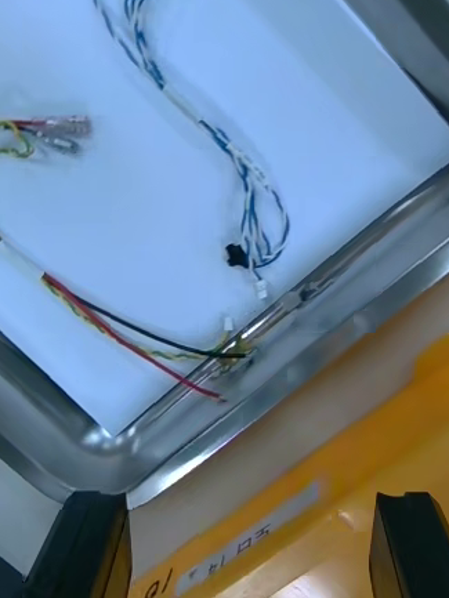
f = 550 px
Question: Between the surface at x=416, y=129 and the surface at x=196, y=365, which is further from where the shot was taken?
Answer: the surface at x=196, y=365

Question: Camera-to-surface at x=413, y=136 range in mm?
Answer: 208 millimetres

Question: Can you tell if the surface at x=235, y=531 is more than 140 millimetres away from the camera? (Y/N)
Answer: Y

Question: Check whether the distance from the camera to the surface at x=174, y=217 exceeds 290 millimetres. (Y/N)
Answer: N

